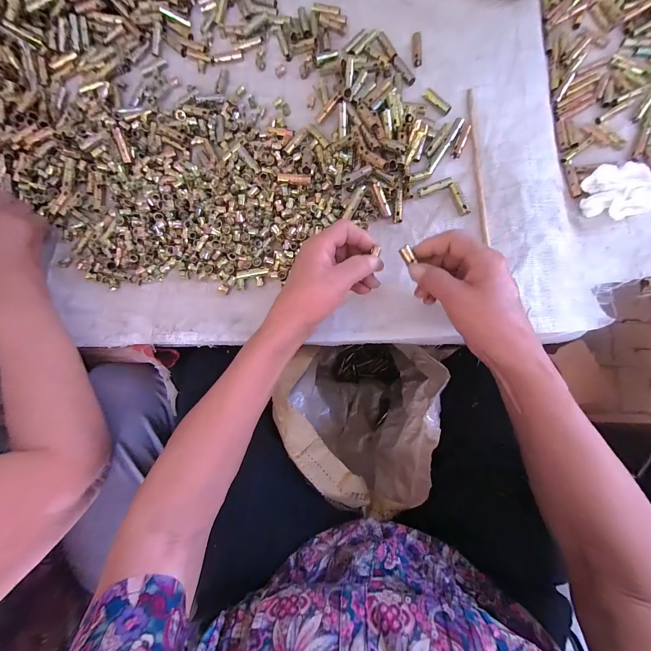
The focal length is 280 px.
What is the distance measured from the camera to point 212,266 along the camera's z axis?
356 millimetres

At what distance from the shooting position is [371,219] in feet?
1.136

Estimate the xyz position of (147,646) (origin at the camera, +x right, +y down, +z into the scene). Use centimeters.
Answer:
(-11.4, 20.5, 17.8)

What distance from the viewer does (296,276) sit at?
253 millimetres

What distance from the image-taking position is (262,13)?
1.305ft

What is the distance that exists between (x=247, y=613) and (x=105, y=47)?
0.746 metres

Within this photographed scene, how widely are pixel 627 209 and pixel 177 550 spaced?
57.1 centimetres

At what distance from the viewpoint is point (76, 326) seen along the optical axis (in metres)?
0.366

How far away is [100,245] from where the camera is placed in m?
0.368

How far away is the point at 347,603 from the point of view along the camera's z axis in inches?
8.92

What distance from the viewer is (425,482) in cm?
35.4

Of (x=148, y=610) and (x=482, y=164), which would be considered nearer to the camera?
(x=148, y=610)

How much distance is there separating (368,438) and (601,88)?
609mm

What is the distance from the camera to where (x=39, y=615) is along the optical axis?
29.0 centimetres

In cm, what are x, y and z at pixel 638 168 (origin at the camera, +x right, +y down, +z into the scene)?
(34.7, -17.4, 30.8)

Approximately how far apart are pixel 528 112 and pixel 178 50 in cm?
49.6

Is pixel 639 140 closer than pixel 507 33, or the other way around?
pixel 639 140

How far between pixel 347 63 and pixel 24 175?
0.469 meters

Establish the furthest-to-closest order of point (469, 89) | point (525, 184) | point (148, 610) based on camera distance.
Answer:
point (469, 89)
point (525, 184)
point (148, 610)

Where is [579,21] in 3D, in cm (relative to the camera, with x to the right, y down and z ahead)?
(32.9, -39.3, 36.0)

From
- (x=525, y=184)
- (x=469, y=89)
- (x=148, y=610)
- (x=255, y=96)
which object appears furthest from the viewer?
(x=255, y=96)

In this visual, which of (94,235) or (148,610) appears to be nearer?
(148,610)

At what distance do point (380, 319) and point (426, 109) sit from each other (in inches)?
11.18
